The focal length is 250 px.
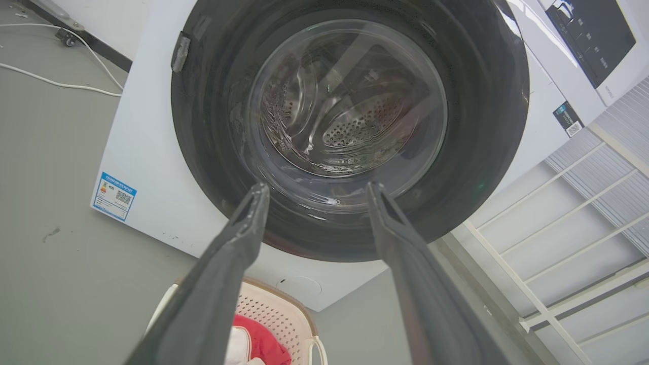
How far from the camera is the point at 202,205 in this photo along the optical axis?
50.7cm

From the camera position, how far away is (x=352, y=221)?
46.7 cm

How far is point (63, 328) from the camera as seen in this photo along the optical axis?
15.42 inches

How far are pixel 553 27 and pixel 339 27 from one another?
0.295 metres

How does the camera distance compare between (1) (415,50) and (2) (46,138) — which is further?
(2) (46,138)

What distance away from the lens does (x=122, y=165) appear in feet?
1.524

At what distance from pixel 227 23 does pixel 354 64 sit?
18.2 cm

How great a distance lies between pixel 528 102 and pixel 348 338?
0.756m

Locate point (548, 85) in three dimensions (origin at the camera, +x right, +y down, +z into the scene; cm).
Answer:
(33.8, -13.3, 35.8)

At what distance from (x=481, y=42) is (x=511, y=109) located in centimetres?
9.9

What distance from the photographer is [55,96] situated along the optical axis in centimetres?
70.2

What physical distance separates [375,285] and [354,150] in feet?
2.389

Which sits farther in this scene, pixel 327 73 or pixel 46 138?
pixel 46 138

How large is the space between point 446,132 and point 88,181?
2.643 ft

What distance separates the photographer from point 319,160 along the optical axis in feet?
1.622

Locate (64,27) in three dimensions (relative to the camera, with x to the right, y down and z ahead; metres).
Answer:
(-0.969, -0.551, 0.862)

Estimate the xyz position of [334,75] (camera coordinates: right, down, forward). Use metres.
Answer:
(0.018, -0.158, 0.393)

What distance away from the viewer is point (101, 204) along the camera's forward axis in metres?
0.526

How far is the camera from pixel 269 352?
52.9cm

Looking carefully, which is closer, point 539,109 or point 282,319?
point 539,109

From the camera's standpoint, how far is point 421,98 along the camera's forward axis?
37.7 cm
